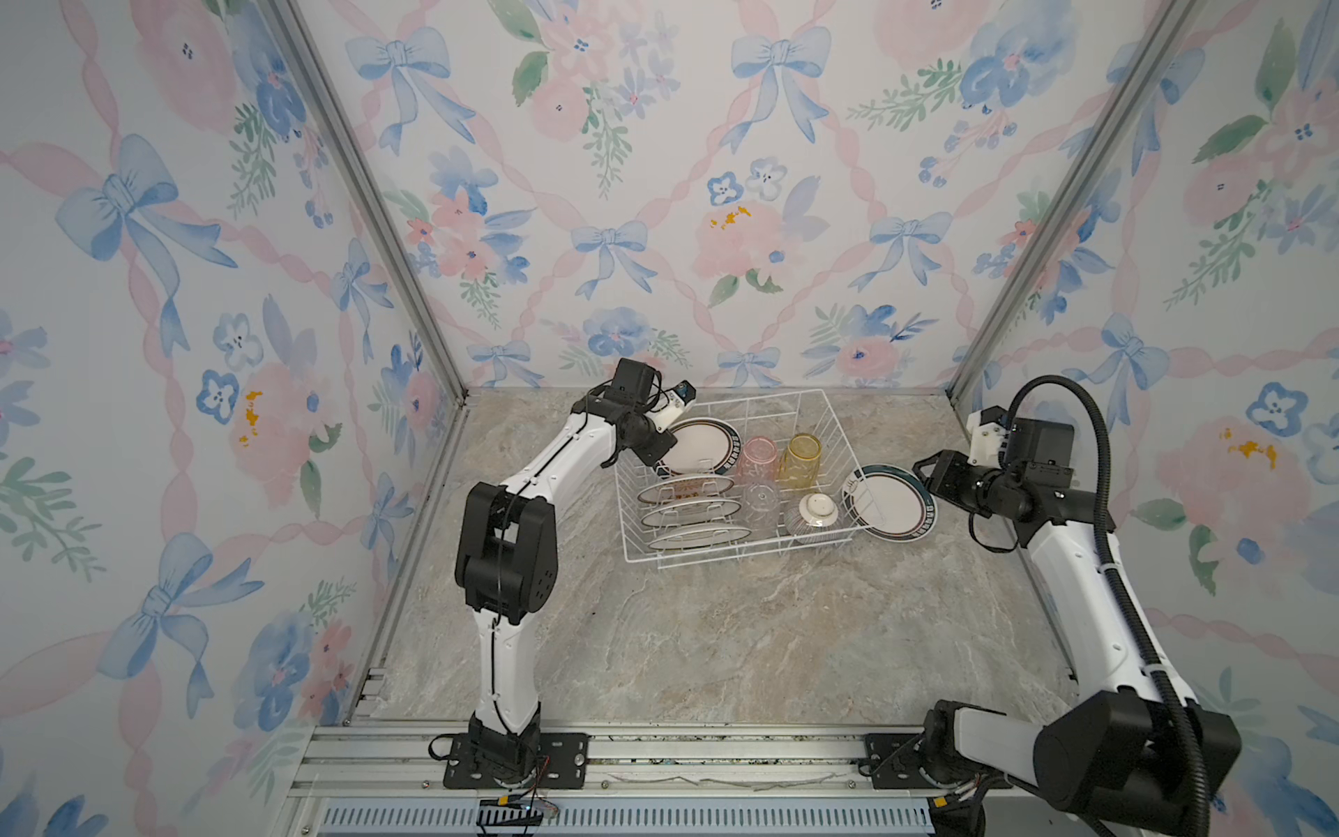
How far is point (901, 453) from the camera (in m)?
1.12
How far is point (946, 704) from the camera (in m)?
0.69
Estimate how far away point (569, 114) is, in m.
0.82
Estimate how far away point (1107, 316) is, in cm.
82.9
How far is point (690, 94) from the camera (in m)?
0.80
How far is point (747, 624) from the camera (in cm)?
88.6
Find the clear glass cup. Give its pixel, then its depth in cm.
(647, 593), 92.1 cm
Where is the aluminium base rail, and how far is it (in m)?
(789, 768), 0.762 m
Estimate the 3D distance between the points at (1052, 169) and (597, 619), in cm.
107.8
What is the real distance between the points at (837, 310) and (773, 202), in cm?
28.3
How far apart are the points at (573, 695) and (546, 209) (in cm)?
83.2
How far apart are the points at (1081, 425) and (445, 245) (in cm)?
118.6
